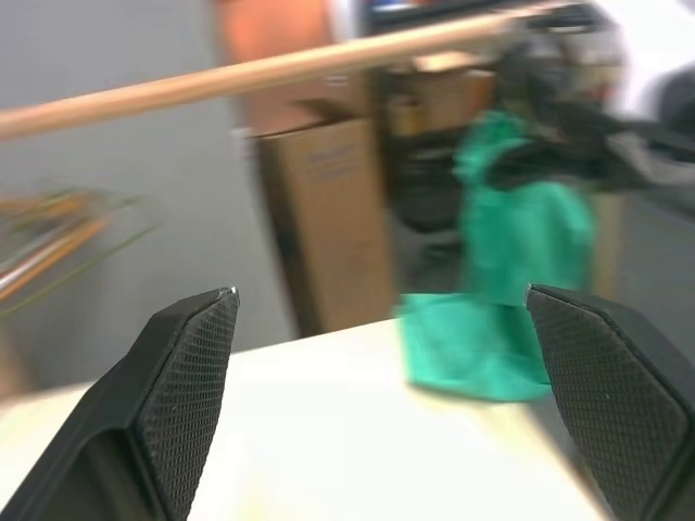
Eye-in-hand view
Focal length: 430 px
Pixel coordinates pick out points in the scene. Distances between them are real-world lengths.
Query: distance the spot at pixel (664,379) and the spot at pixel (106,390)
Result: 8.3 centimeters
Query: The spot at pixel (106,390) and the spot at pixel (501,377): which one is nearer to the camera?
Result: the spot at pixel (106,390)
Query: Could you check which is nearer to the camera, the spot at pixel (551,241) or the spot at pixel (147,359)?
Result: the spot at pixel (147,359)
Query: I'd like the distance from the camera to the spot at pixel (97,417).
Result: 5.8 centimeters
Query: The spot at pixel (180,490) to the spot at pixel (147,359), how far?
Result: 2.2 centimeters
